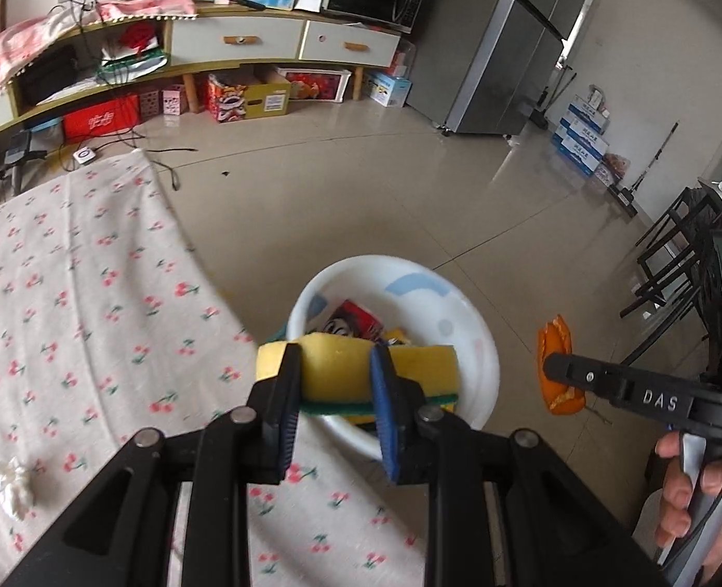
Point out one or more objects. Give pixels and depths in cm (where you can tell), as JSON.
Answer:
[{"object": "yellow sponge", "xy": [336, 371], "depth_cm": 10.9}, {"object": "desk", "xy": [64, 322], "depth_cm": 15.5}, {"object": "tiled floor", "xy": [349, 197], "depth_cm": 85.2}, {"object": "white bin", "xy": [474, 332], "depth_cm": 29.9}, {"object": "crumpled white tissue", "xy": [12, 483]}]

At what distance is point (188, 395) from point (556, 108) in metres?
3.726

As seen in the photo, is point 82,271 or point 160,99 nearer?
point 82,271

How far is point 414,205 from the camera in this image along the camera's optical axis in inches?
36.28

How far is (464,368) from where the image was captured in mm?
305

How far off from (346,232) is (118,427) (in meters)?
0.677

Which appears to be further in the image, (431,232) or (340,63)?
(340,63)

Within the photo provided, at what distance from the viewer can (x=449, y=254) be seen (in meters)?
0.841

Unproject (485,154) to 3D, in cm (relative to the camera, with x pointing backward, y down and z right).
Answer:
(-141.1, -68.6, 63.8)

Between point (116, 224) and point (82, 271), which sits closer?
point (82, 271)

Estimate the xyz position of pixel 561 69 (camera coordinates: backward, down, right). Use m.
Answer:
(-2.189, -2.224, 2.146)

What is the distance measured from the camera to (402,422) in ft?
0.250

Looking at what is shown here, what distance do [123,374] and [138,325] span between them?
0.038 metres

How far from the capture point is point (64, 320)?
15.5cm

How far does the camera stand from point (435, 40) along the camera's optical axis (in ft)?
3.650

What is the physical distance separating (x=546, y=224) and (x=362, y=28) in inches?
43.51

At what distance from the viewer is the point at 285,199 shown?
77.1 cm

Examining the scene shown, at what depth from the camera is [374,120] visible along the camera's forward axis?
122.8cm
